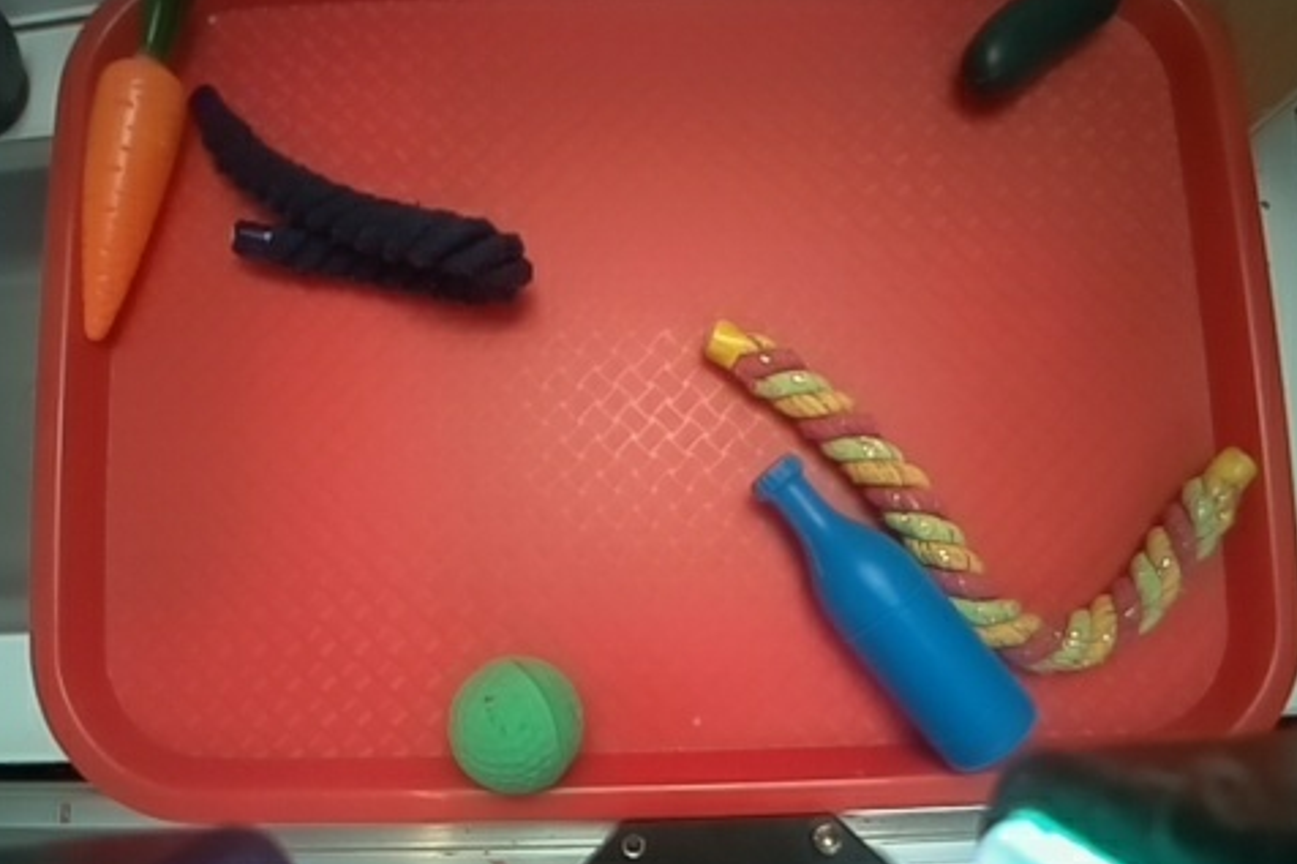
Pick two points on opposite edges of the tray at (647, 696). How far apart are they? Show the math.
Actual size ≈ 41.1 cm
Edges: (38, 381), (1272, 351)
Size in the image = √((1272 − 38)² + (381 − 351)²) = 1234 px
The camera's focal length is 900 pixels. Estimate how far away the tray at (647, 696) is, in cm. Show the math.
Depth = focal length × actual size ÷ size in the image = 900 × 41.1 ÷ 1234 = 30.0 cm
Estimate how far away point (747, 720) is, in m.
0.294
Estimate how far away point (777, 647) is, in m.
0.296
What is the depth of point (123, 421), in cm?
29.7
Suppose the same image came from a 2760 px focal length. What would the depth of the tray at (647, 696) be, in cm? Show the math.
Depth = focal length × actual size ÷ size in the image = 2760 × 41.1 ÷ 1234 = 91.9 cm
